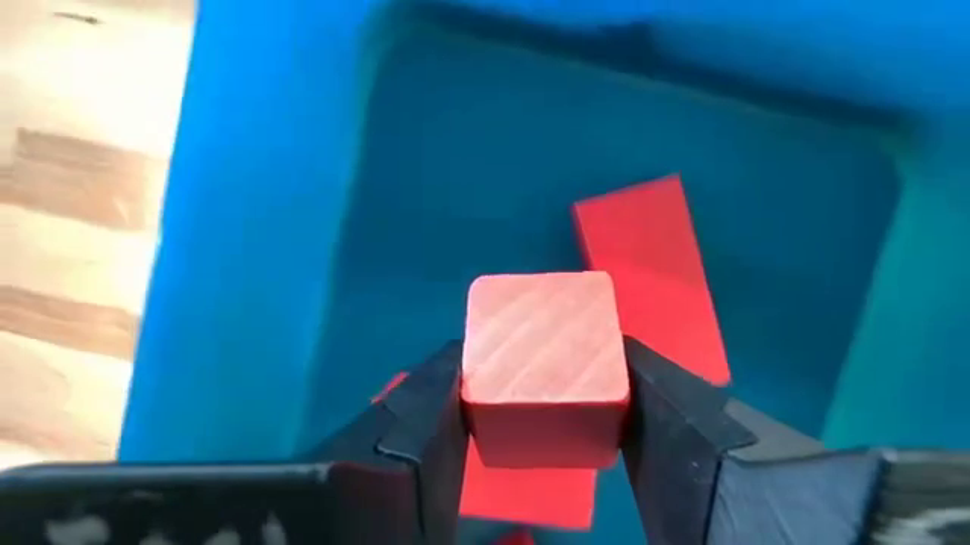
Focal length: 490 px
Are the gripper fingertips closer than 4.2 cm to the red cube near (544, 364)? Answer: Yes.
